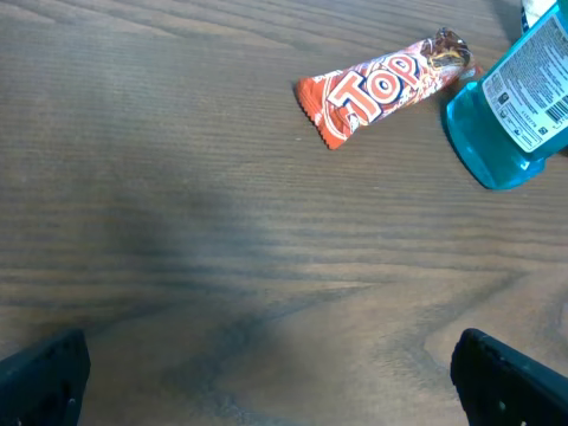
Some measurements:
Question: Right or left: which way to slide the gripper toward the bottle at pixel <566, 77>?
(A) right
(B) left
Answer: A

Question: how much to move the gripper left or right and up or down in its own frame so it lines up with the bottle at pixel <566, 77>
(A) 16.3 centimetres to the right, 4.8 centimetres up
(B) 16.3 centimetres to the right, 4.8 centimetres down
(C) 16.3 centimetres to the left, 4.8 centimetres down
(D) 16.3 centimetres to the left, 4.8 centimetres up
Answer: A

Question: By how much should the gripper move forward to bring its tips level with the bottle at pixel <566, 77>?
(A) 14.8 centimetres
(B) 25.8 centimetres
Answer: A

